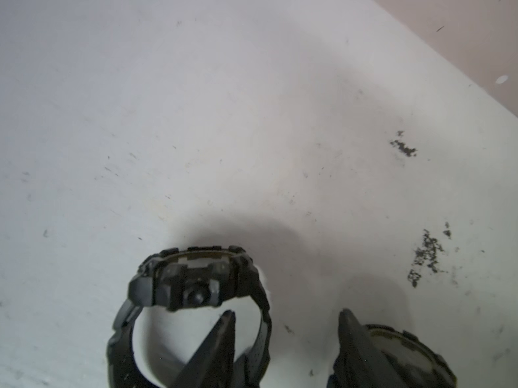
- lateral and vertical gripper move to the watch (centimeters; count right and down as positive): [-4.7, -1.7]
